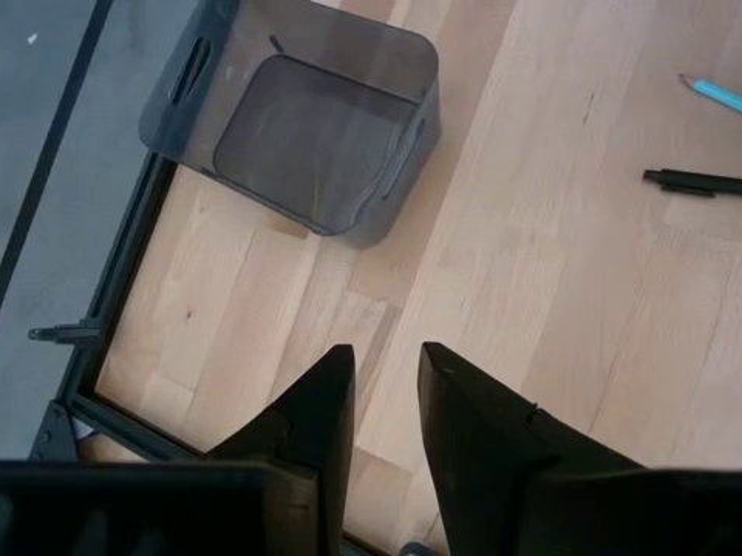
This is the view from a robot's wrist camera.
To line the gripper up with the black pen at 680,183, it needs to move 204 millimetres right.
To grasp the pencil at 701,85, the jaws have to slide right.
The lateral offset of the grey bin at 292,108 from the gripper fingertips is 50 millimetres left.
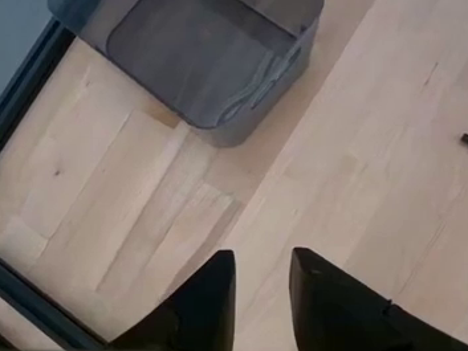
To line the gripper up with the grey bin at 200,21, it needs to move 30 millimetres left.
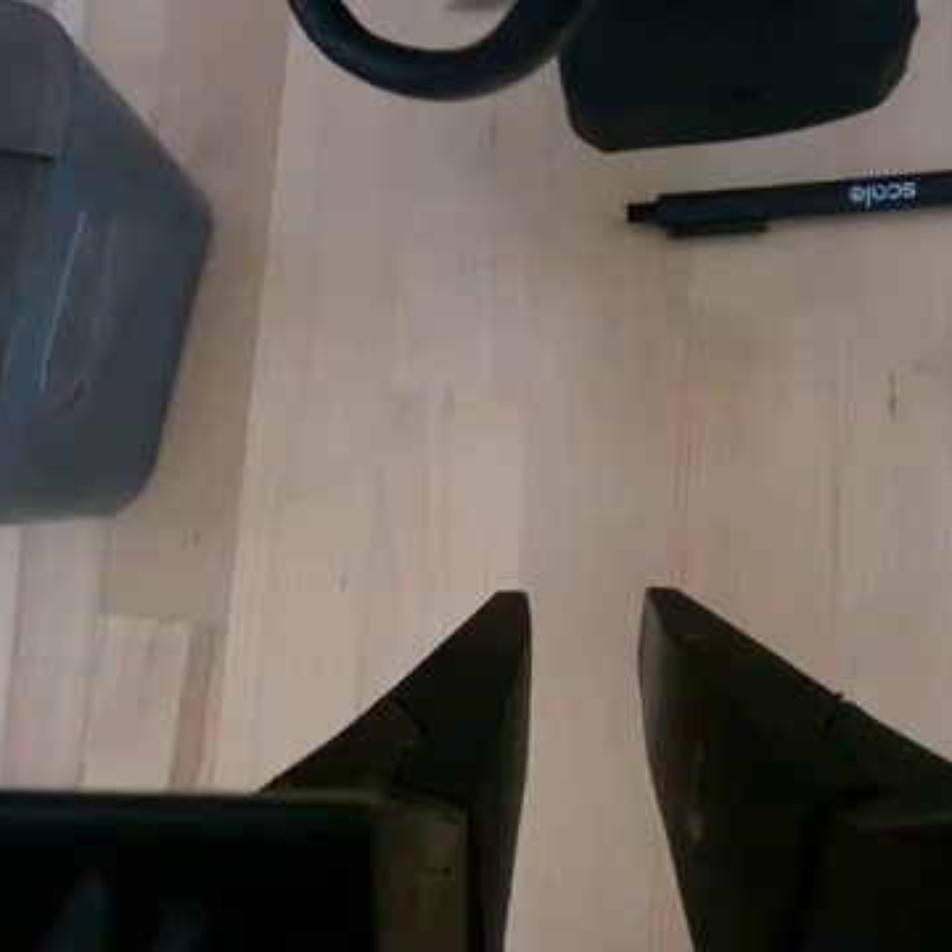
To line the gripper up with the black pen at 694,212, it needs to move 47 millimetres right.
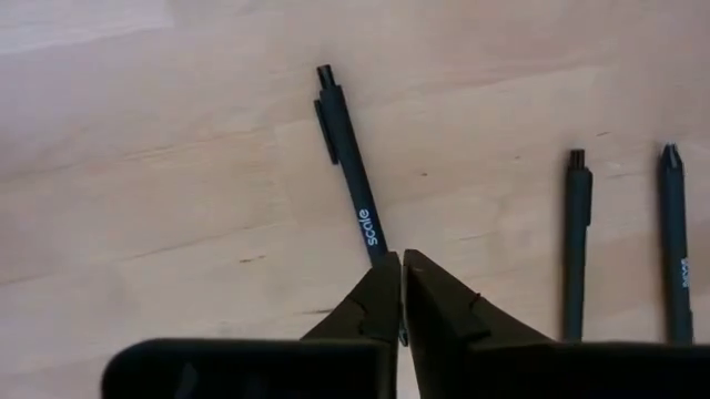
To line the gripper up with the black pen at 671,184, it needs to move 154 millimetres right.
